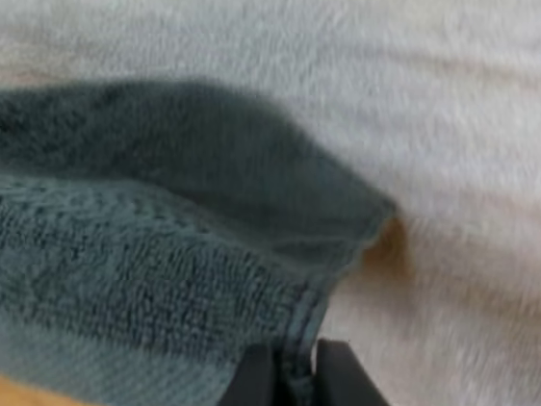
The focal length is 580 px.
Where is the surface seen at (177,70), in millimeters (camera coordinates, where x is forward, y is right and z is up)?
(399, -63, 90)

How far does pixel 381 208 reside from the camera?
0.337 m

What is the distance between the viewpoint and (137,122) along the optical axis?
364 mm

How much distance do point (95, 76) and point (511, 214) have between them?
0.956 feet

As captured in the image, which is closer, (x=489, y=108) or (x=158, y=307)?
(x=158, y=307)

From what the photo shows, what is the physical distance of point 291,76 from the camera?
37.0 centimetres

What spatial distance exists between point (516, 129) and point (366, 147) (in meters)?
0.081

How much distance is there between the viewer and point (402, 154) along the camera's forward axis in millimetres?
343

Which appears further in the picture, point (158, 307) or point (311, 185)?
point (311, 185)

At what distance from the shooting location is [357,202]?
1.113ft

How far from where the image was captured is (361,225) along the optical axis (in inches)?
12.88

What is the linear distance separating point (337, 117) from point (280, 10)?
0.080 meters

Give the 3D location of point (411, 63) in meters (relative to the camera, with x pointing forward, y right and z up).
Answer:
(0.343, 0.081, 0.081)

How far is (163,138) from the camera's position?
0.364 m

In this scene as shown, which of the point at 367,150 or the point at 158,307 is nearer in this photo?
the point at 158,307

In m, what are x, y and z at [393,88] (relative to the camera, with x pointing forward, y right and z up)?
(0.346, 0.072, 0.067)

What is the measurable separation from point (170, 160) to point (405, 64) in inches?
5.91

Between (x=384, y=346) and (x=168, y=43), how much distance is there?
24.4 cm

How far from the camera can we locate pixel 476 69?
330mm

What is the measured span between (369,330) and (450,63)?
0.162 m

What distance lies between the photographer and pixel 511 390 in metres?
0.320
